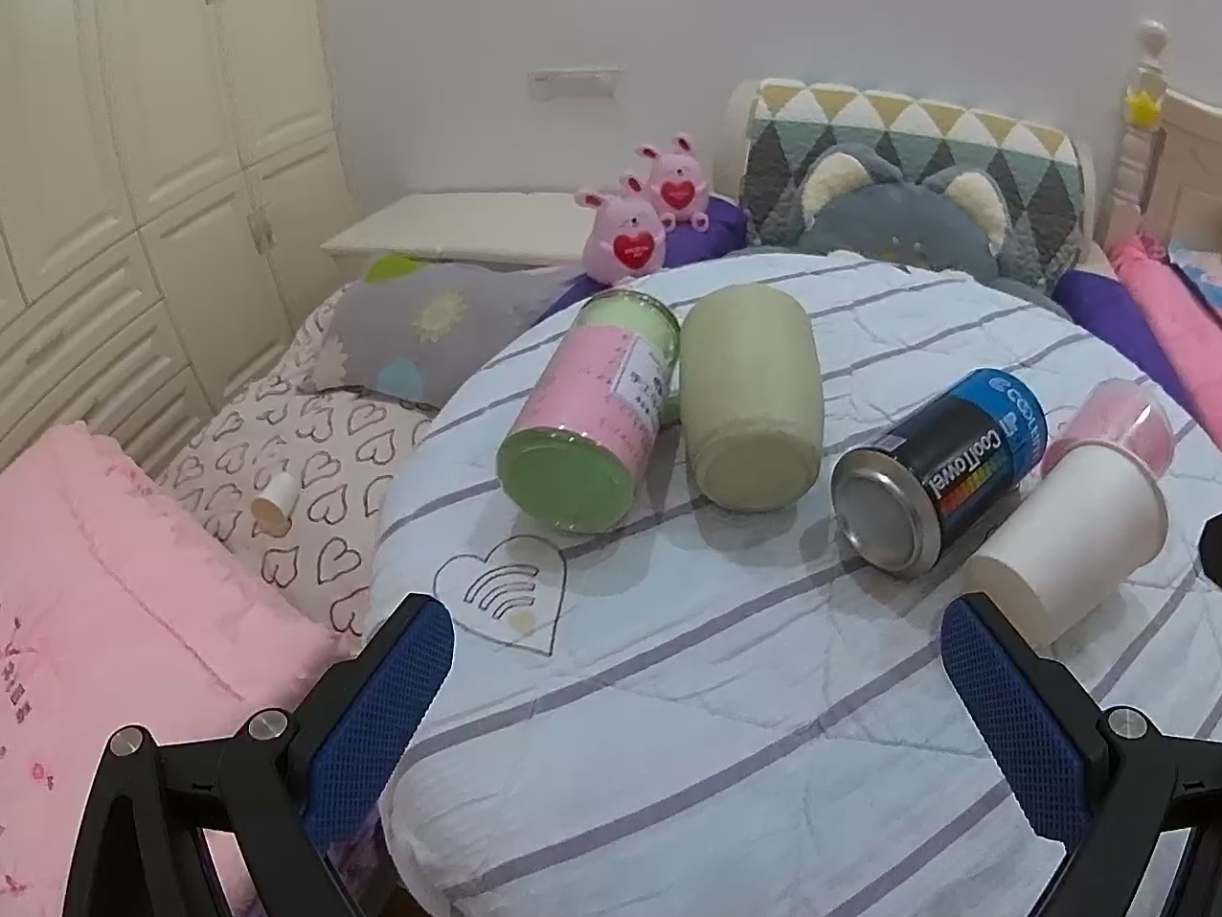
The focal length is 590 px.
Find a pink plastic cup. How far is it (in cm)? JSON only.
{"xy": [1123, 414], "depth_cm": 25.5}
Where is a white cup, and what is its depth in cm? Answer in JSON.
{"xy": [1097, 517], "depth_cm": 20.3}
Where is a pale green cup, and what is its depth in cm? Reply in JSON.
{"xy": [751, 379], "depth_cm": 27.3}
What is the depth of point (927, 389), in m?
0.37
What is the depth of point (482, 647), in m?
0.23
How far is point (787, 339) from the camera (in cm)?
29.6
